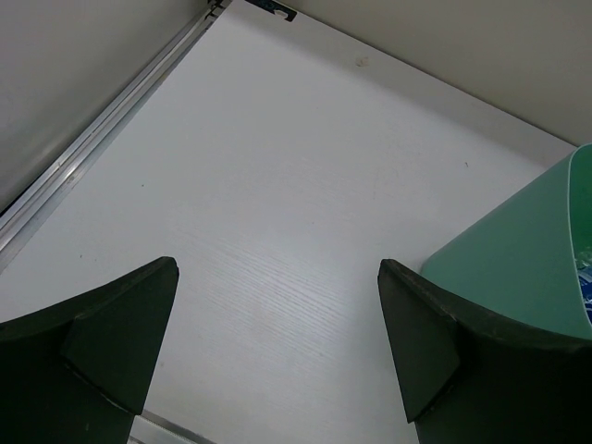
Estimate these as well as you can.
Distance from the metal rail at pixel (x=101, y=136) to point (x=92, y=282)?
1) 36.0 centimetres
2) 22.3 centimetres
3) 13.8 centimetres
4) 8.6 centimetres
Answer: 2
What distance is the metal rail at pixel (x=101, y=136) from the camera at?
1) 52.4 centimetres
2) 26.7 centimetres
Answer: 1
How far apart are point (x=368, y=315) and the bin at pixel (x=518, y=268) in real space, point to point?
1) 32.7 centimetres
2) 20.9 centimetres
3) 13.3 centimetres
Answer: 2
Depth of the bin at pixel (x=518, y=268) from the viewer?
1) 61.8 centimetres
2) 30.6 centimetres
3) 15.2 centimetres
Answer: 2
